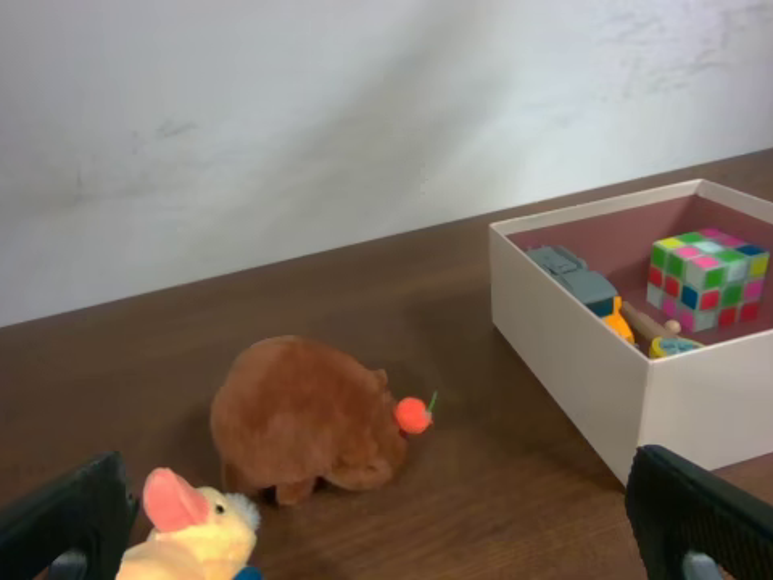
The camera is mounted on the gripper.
Query: Going straight to the cube seen at <707, 266> from the yellow plush seen at <198, 545>, does the wrist move toward the image's right or left side? Answer in JSON.
Result: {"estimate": "right"}
Query: Once the photo is flipped left to right, which side of the frame holds the yellow plush seen at <198, 545>, left or right? Answer in JSON.
Result: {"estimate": "right"}
Query: Suppose the cube seen at <707, 266> is rotated so it points at the brown plush seen at <303, 405>. Does it then point left or right in the camera's view? Answer in JSON.
Result: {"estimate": "left"}
